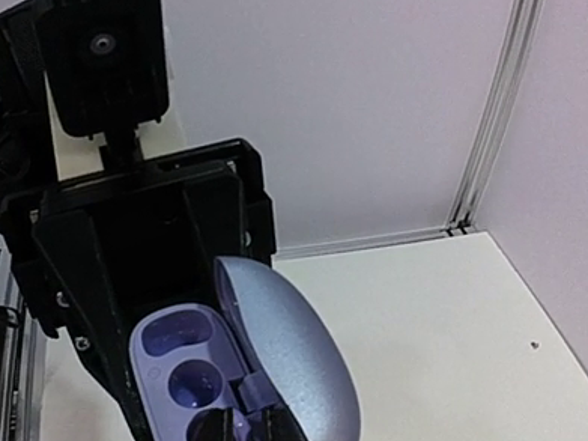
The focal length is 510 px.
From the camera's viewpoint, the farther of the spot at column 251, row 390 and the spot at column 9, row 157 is the spot at column 9, row 157.
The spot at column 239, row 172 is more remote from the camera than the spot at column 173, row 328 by 65 millimetres.
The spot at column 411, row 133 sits 760 millimetres from the camera.
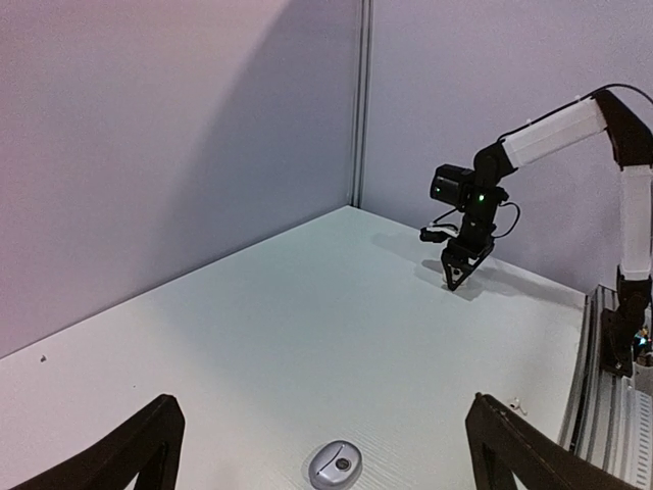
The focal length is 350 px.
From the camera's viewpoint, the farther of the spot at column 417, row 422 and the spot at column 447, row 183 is the spot at column 447, row 183.
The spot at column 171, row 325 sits 531 millimetres from the camera.
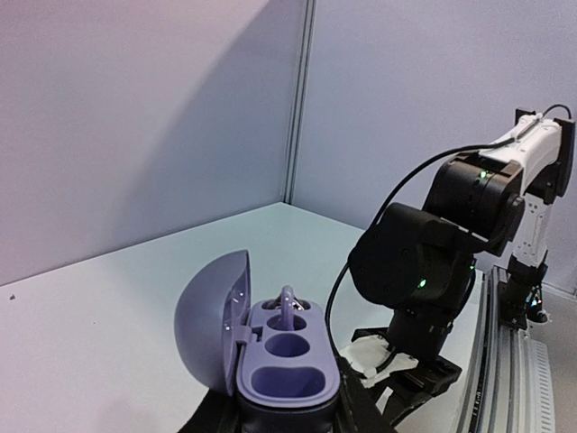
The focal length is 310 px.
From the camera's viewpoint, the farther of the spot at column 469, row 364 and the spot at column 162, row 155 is the spot at column 162, row 155.
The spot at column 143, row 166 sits 622 millimetres from the camera.
